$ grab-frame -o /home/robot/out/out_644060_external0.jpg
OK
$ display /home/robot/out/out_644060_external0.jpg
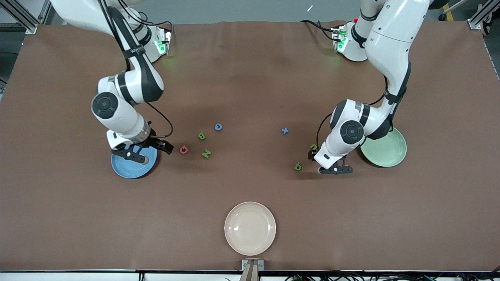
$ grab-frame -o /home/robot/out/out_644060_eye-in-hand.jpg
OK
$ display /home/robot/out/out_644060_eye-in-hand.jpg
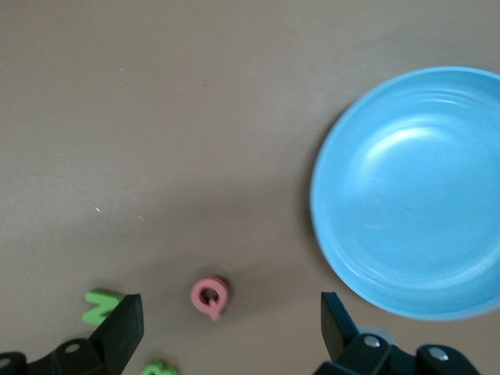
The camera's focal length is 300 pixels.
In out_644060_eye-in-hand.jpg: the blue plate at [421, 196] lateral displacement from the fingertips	0.156 meters right
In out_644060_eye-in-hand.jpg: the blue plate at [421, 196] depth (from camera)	0.256 meters
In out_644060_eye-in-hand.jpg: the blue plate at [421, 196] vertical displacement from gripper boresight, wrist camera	0.042 meters up
